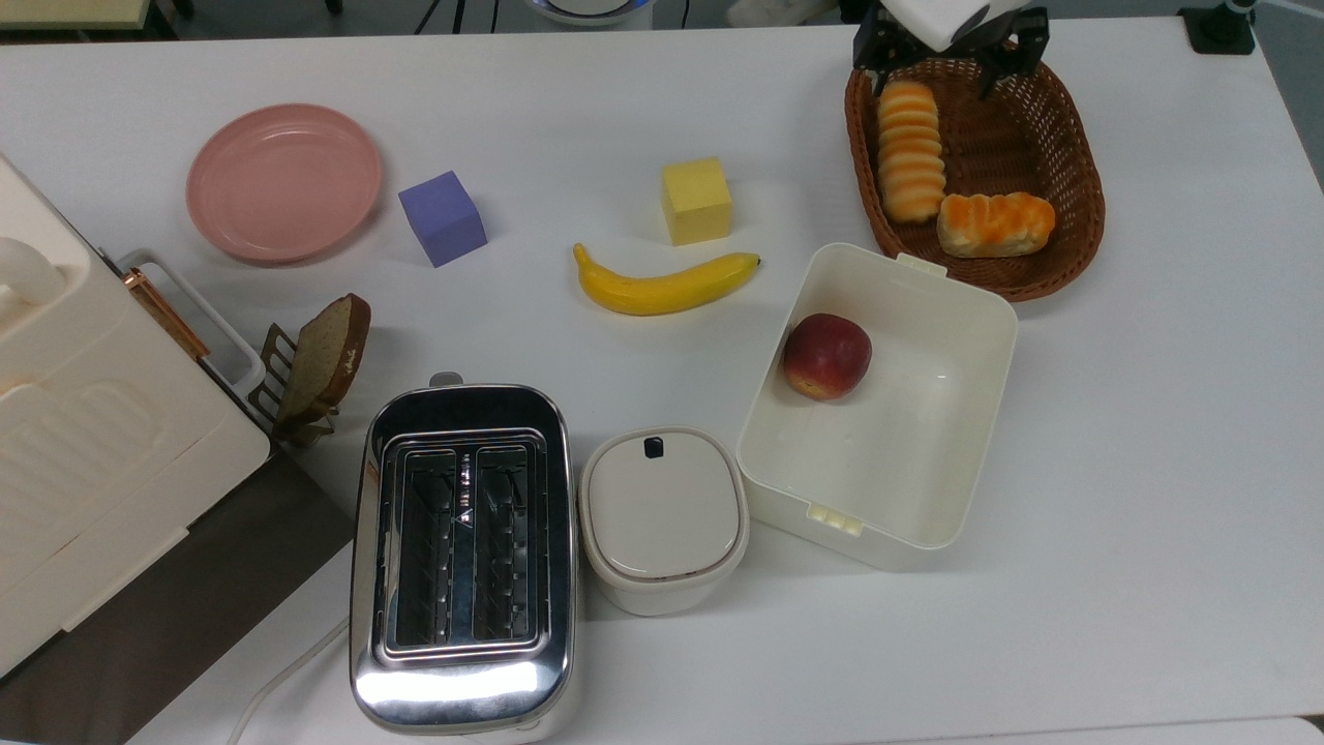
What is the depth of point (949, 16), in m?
0.624
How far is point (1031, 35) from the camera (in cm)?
73.1
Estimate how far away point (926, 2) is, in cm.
62.7
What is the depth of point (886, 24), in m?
0.734
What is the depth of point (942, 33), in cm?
62.8
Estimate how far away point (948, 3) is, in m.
0.624
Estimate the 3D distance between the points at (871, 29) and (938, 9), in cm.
12.3
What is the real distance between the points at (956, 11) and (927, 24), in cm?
2.0
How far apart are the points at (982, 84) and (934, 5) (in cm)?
21.0
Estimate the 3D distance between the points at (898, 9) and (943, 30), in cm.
3.8
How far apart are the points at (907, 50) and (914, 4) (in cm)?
14.6
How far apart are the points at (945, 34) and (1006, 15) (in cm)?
8.5
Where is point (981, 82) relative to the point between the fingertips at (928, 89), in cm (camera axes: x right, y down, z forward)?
4.3, -0.3, -1.3
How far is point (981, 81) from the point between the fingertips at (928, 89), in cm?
4.5
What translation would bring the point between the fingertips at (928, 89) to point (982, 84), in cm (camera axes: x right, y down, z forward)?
4.2, 0.1, -1.8
